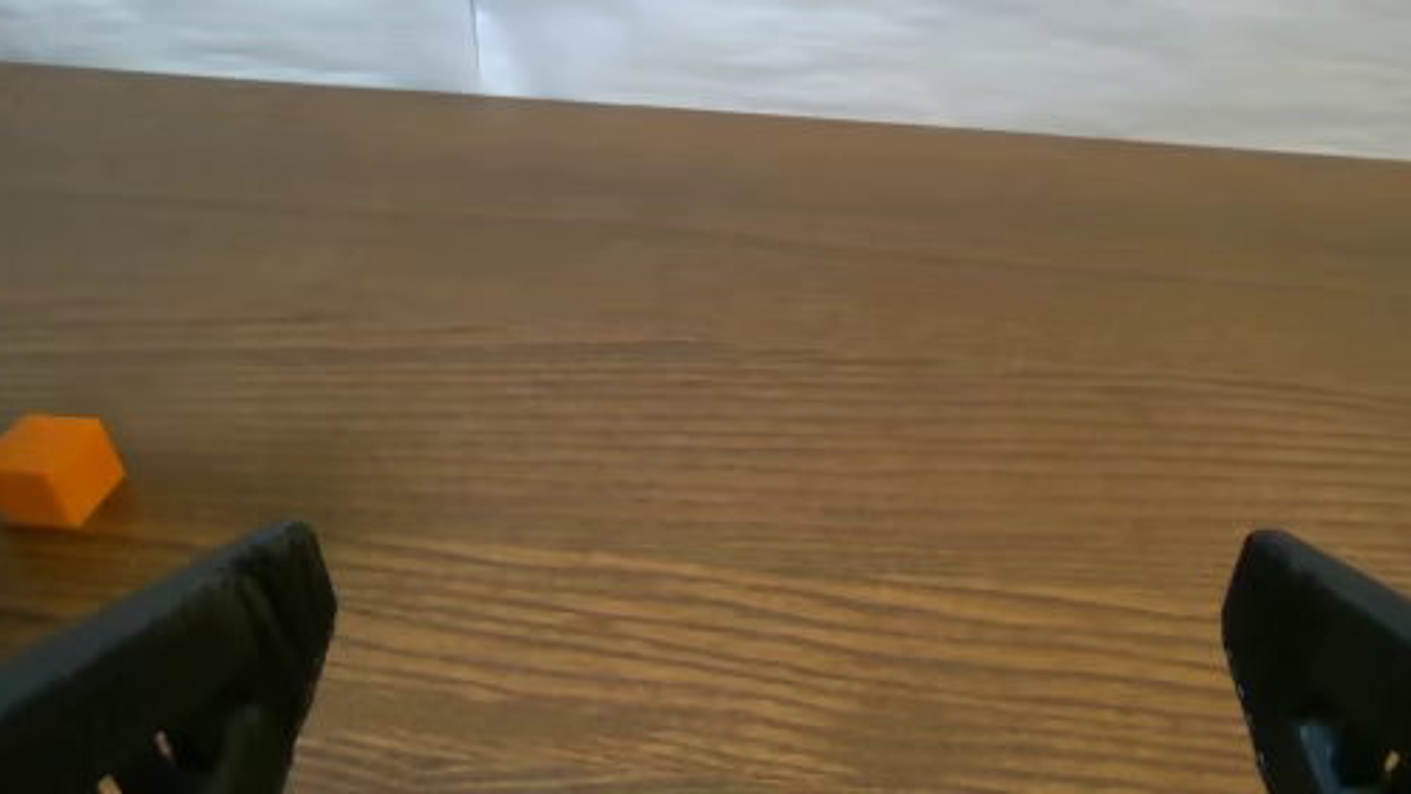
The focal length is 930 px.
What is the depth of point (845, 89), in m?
0.630
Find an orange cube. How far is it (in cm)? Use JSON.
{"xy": [46, 469], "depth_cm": 30.1}
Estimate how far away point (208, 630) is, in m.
0.079
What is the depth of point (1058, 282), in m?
0.479
